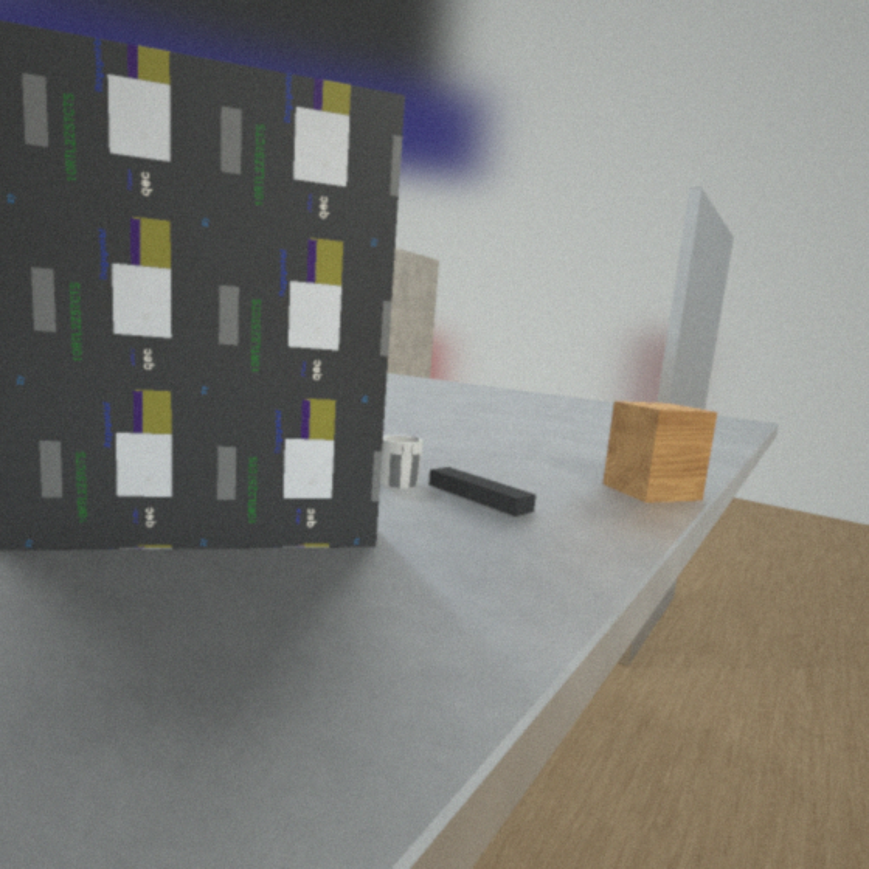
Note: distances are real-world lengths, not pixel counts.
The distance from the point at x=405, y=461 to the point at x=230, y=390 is 6.6 in.
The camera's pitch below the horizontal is 10°.
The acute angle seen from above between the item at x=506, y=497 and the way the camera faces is 44°.
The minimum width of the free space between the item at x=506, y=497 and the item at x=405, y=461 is 0.3 in.
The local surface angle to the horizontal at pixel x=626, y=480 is 90°.
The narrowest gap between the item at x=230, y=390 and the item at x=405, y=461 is 3.0 in.
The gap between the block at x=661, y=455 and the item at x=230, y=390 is 8.7 in.
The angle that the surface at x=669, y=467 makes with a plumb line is 0°.
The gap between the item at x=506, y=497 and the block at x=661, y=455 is 4.1 in.
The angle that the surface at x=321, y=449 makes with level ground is 90°.
